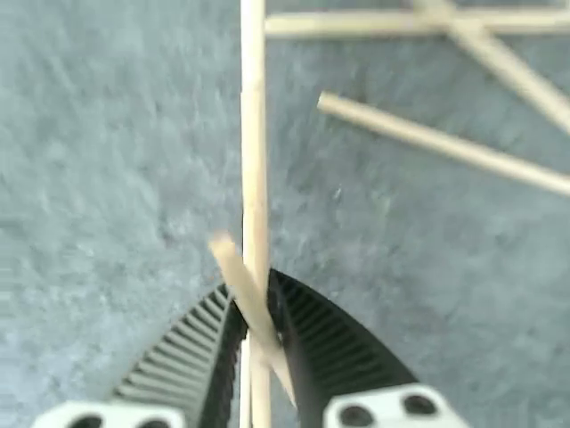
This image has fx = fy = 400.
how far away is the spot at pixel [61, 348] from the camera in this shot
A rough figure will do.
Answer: The camera is 20 cm from the spot at pixel [61, 348].
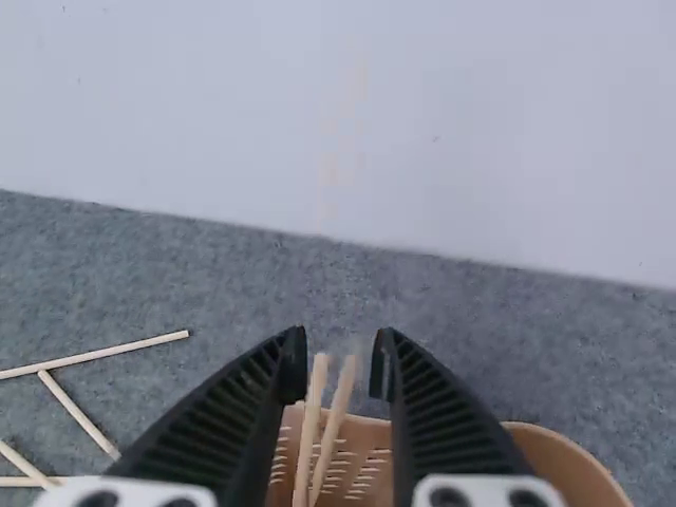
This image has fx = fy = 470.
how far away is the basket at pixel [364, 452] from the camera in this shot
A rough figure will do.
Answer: The camera is 22 cm from the basket at pixel [364, 452].
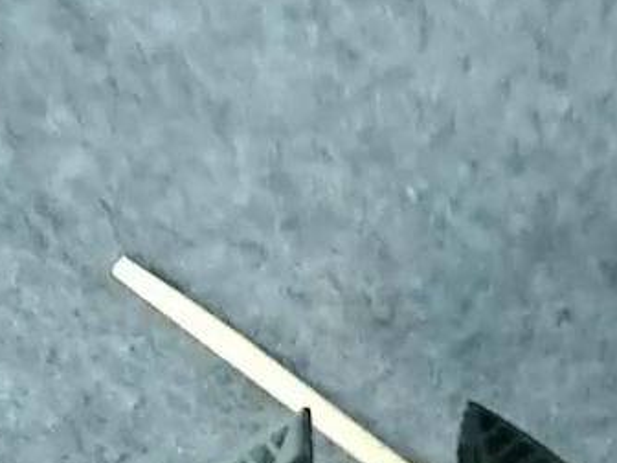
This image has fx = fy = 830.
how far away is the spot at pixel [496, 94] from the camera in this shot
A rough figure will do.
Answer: The camera is 14 cm from the spot at pixel [496, 94].
